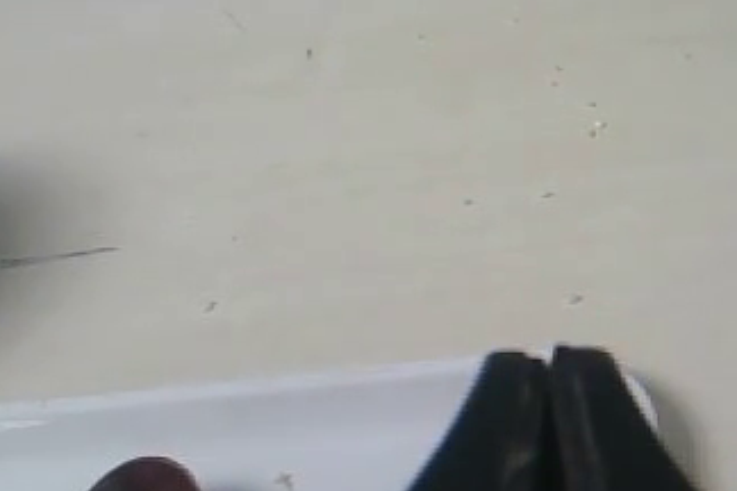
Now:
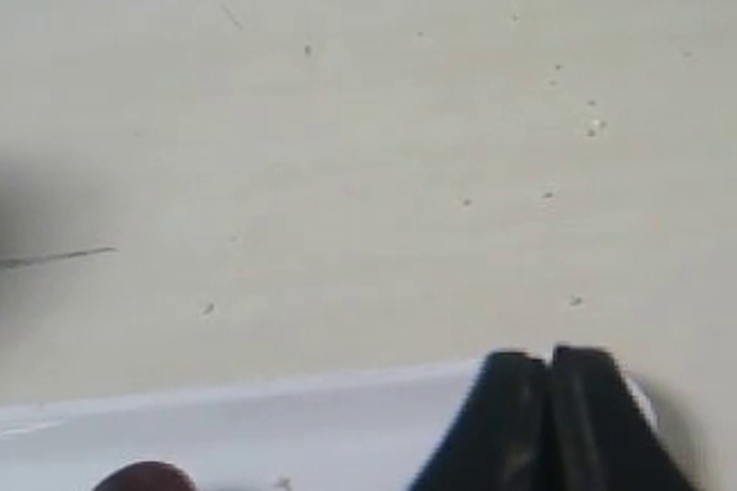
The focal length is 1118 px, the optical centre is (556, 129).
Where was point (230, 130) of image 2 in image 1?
[232, 131]
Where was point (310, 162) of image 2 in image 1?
[311, 162]
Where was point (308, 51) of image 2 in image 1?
[309, 52]
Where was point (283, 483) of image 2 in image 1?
[284, 478]
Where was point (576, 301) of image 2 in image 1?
[576, 299]
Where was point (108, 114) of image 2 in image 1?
[110, 115]
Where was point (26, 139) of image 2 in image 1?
[28, 140]
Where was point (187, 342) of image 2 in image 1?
[188, 340]
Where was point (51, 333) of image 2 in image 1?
[52, 331]
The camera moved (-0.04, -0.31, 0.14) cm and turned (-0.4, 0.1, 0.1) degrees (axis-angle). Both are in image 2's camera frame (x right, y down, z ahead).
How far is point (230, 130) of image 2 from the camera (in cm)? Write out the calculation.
In image 1: (232, 131)
Lens distortion: small
With the camera's turn undone = (232, 131) rotated by (0.4, -0.1, -0.1) degrees = (230, 124)
Shift in y = 124 - 130 = -6 px, too small to triangulate
Depth by eye: about 47.3 cm
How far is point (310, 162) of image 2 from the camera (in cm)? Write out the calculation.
In image 1: (311, 162)
Lens distortion: small
With the camera's turn undone = (311, 162) rotated by (0.4, -0.1, -0.1) degrees = (309, 155)
Shift in y = 155 - 162 = -7 px, too small to triangulate
Depth by eye: about 45.0 cm
